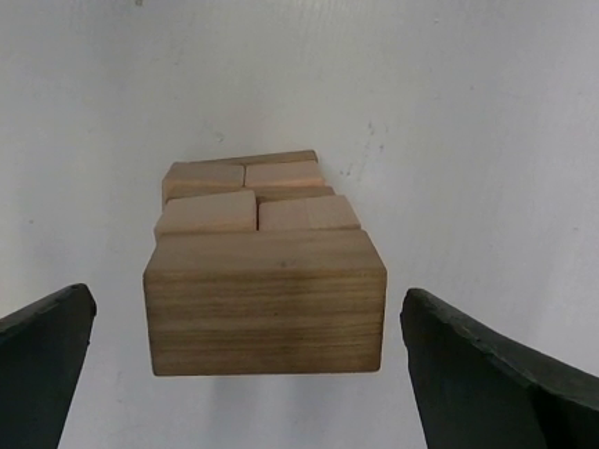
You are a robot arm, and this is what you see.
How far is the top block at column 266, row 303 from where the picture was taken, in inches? 5.2 inches
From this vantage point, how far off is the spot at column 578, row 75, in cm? 23.9 centimeters
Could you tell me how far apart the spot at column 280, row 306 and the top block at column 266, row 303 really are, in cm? 0.3 centimeters
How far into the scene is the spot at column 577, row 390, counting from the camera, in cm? 8.1 centimeters
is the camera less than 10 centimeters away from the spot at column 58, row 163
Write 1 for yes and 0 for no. 0
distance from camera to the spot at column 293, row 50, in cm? 22.7 centimeters
